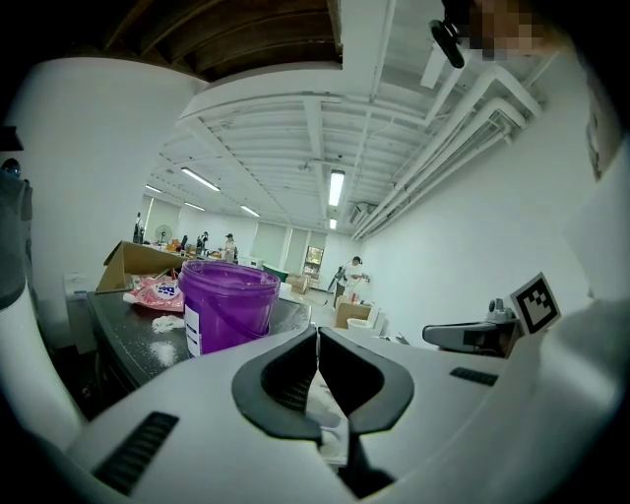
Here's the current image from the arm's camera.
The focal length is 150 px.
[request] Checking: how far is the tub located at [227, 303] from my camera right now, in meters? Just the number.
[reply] 0.162
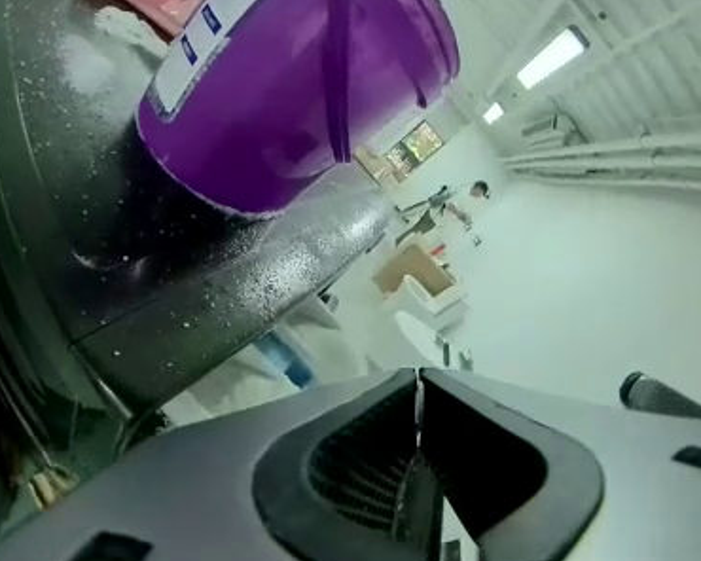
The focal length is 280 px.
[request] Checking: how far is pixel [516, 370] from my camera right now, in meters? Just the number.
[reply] 1.504
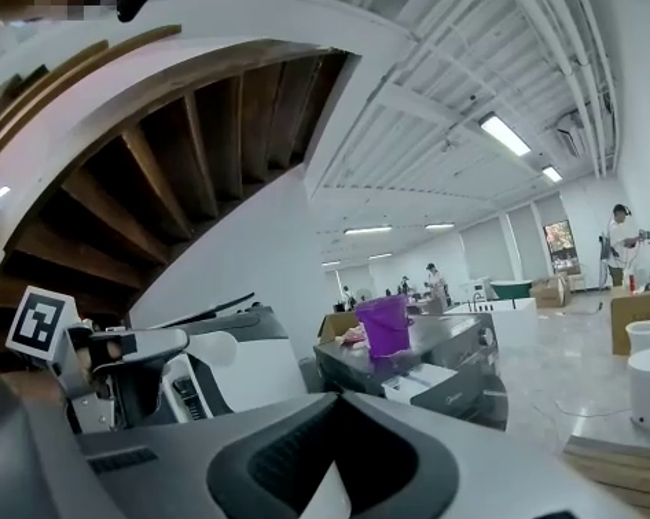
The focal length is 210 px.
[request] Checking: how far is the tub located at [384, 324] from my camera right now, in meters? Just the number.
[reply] 0.549
